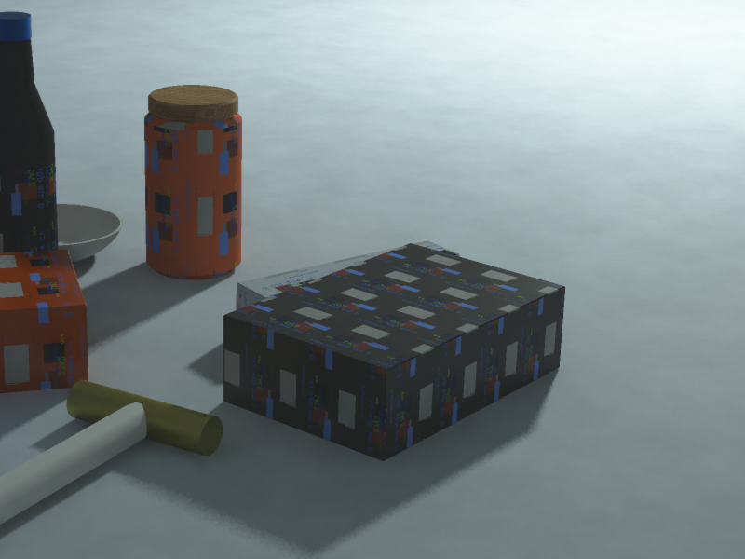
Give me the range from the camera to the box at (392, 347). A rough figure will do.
Approximately 1.1 m.
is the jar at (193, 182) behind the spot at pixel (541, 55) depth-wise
nope
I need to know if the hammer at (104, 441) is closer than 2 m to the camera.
yep
